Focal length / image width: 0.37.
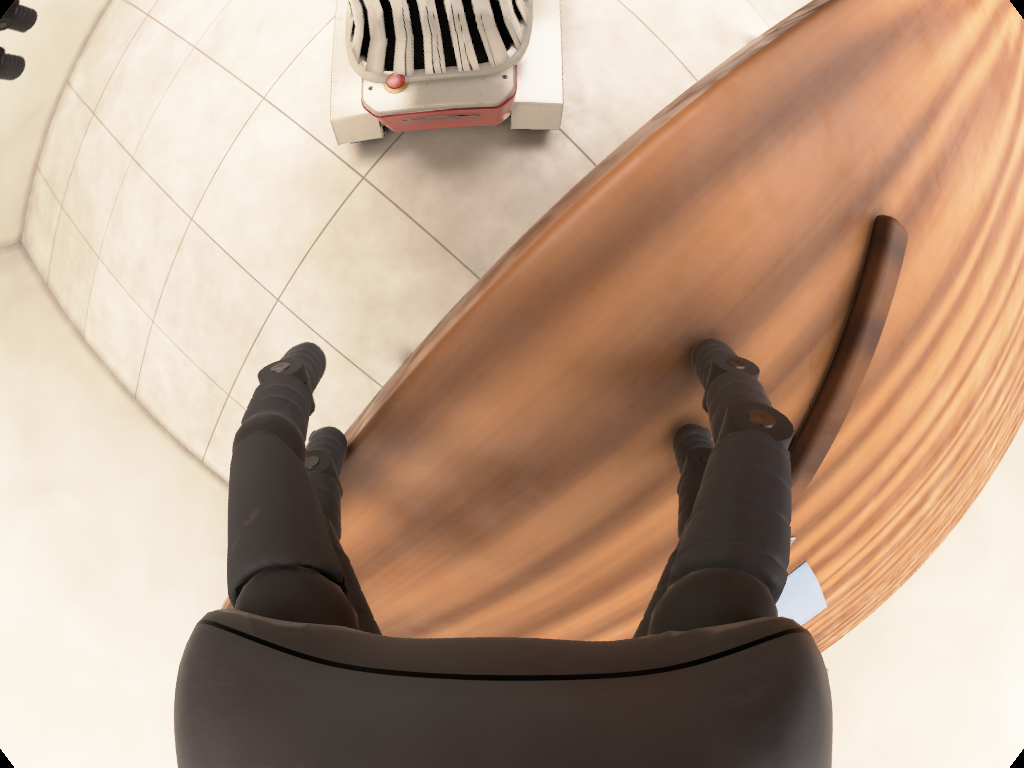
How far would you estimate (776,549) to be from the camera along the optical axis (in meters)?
0.043

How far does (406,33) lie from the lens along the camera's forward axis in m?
0.402

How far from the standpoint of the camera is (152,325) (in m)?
0.853

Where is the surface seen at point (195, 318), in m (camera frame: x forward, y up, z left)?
(0.866, 0.201, 0.971)

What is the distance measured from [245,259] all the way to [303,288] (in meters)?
0.206

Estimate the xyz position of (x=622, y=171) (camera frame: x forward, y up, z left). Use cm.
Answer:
(10.3, 6.7, -3.5)

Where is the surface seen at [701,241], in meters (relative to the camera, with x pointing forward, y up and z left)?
(0.114, 0.049, -0.066)

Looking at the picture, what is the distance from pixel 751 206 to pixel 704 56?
3.430 feet

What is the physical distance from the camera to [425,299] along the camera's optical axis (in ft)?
2.981

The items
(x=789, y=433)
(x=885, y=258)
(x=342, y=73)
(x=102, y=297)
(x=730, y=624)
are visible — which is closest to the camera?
(x=730, y=624)

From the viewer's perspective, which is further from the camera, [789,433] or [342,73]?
[342,73]

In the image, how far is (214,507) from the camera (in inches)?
40.43

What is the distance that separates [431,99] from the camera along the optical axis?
51.3cm

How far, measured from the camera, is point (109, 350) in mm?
863

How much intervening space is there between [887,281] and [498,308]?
0.174 meters

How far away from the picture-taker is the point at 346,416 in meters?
1.039

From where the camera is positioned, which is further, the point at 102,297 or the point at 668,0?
the point at 102,297

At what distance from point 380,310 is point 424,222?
24.9cm

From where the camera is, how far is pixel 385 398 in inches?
5.60

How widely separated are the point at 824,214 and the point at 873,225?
0.123 feet

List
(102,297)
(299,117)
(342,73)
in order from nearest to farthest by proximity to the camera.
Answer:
(342,73), (299,117), (102,297)

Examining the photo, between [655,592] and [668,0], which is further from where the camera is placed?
[668,0]

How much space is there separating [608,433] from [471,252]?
0.805 m
